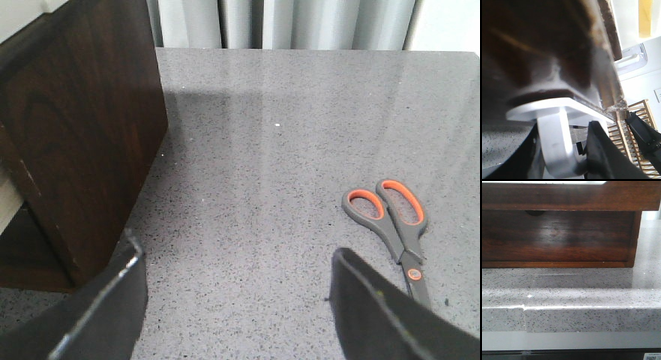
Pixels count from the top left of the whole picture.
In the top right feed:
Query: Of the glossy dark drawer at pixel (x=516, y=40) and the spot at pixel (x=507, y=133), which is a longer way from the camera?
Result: spot at pixel (x=507, y=133)
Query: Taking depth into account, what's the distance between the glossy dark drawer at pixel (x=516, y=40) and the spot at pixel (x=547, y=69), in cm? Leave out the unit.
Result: 2
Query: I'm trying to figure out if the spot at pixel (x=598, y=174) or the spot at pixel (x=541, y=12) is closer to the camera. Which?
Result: spot at pixel (x=541, y=12)
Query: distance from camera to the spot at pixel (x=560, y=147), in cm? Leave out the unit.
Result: 9
